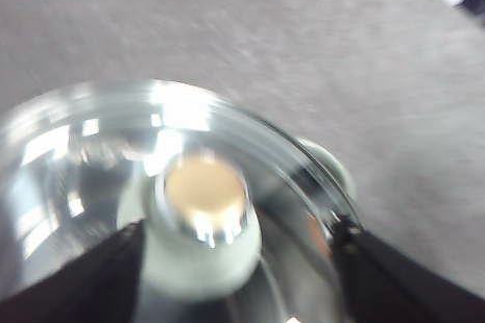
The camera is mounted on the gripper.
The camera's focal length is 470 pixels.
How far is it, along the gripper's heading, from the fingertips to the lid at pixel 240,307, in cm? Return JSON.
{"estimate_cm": 14.6}
